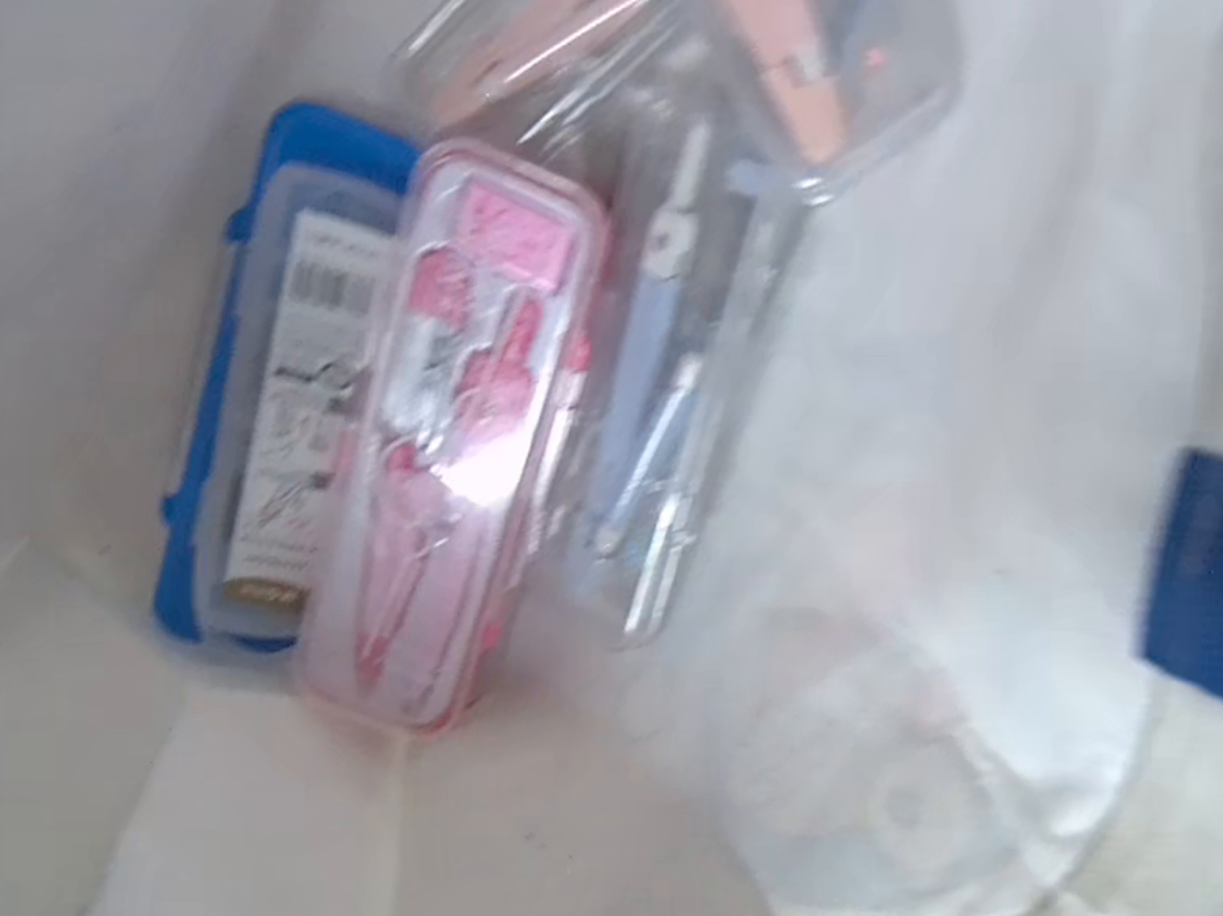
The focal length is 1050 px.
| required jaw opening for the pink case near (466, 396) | 5.2 centimetres. |
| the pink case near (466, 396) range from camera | 27.6 centimetres. |
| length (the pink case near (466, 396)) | 15.2 centimetres. |
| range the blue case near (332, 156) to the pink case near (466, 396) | 6.7 centimetres. |
